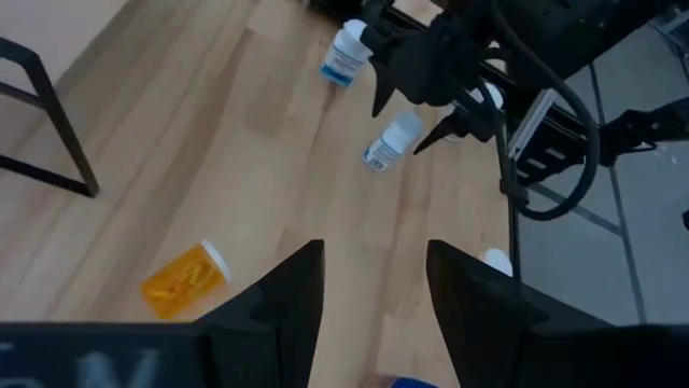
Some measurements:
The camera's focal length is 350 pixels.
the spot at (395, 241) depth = 452 mm
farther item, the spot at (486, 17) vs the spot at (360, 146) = the spot at (360, 146)
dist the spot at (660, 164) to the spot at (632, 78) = 903 mm
